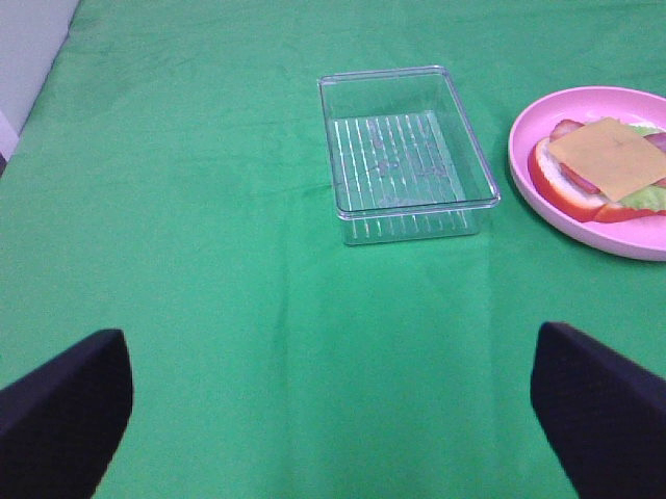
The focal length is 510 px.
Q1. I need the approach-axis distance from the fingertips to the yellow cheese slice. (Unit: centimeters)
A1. about 36.0 cm

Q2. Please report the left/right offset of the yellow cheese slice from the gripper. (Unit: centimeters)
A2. right 25.5 cm

